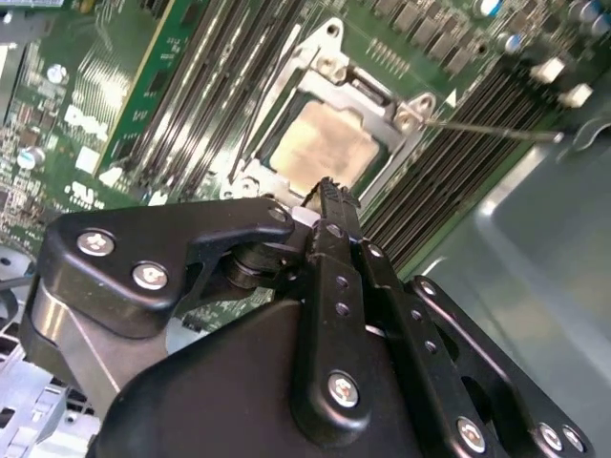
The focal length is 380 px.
distance from camera to the silvery cpu cover at 374,98: 17.6cm.
the thin metal lever at 486,128 depth value: 18.8cm.
the silvery cpu cover at 374,98 ↔ point 405,440 distance: 14.7cm.
the thin metal lever at 486,128 ↔ point 263,134 distance: 11.1cm.
point 574,83 depth from viewpoint: 16.6cm.
